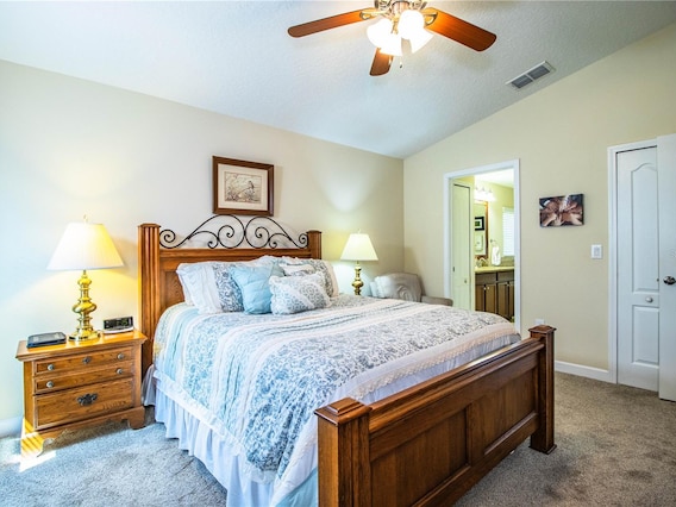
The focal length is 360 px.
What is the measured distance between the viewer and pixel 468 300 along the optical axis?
497 cm

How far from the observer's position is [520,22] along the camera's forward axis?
270 cm

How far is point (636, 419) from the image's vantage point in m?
2.66

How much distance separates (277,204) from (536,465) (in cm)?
294

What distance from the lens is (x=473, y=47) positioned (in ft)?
6.94

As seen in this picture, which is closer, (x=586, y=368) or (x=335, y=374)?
(x=335, y=374)

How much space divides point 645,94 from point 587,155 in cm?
61

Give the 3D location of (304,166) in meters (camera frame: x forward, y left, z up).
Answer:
(3.92, 0.37, 0.95)

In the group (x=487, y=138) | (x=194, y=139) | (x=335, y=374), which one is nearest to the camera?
(x=335, y=374)

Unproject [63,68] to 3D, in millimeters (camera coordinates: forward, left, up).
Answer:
(2494, 1927, 1299)

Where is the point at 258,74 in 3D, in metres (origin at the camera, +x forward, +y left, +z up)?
(2.84, 0.63, 1.41)

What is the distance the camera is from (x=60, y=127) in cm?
254

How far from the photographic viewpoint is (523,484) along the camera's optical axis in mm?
1916

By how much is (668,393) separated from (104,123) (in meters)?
4.95

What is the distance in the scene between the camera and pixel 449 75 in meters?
3.23

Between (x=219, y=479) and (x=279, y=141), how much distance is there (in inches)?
117

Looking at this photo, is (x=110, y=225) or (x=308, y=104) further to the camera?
(x=308, y=104)

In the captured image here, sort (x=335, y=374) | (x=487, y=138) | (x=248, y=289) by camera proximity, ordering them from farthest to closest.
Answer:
(x=487, y=138) > (x=248, y=289) > (x=335, y=374)

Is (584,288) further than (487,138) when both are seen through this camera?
No

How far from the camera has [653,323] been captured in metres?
3.17

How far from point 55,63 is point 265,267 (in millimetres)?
2006

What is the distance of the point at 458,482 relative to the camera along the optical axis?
159cm

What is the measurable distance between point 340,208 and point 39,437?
129 inches
